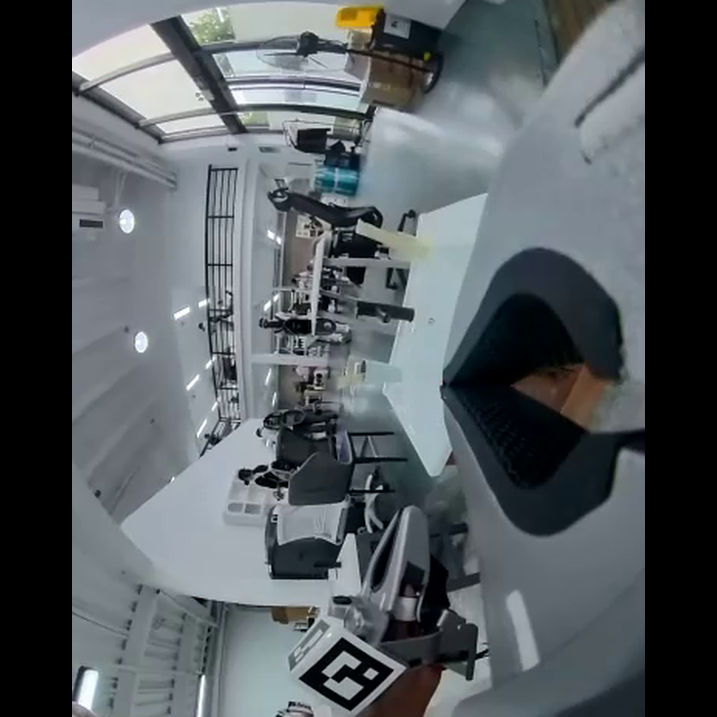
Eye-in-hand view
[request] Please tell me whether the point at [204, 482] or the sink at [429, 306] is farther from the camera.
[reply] The point at [204, 482].
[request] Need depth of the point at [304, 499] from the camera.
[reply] Roughly 1.32 meters.
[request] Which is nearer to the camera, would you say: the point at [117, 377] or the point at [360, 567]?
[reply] The point at [360, 567].
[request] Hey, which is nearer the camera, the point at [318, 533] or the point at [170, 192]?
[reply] The point at [318, 533].
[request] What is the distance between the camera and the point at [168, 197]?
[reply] Roughly 4.38 meters.
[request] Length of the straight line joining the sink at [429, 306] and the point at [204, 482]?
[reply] Roughly 4.58 meters.
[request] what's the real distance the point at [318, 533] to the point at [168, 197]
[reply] Roughly 7.82 meters.
